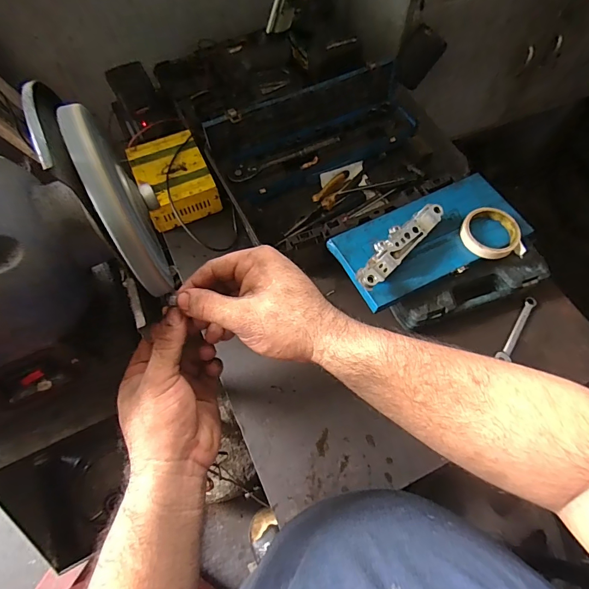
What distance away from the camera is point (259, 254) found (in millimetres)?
281

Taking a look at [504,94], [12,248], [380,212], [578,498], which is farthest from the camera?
[504,94]

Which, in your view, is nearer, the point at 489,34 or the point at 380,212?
the point at 380,212

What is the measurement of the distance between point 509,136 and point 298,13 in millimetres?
1161

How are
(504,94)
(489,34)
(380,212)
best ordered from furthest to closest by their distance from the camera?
(504,94)
(489,34)
(380,212)

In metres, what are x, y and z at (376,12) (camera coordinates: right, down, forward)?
(0.193, -0.667, 0.890)

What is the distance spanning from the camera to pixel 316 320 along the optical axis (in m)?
0.261

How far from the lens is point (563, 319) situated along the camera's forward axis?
0.665 metres

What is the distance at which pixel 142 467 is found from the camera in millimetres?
259

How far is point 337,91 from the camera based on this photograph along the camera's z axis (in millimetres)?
795

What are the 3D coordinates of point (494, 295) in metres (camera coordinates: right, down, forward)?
(0.339, 0.001, 0.636)

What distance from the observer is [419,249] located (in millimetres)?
607

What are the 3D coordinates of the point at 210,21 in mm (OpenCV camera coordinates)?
(-206, -669, 922)

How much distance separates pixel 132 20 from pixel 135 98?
0.268 meters

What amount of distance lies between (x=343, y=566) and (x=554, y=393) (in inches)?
7.69

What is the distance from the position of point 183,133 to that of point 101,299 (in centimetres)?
58.6

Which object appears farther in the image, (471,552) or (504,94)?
(504,94)

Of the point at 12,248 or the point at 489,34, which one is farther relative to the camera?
the point at 489,34

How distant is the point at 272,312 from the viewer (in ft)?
0.843

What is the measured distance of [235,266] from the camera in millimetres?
287

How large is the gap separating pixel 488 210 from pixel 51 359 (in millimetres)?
659

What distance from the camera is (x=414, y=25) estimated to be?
79.5 centimetres

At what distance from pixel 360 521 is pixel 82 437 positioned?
11.65 inches
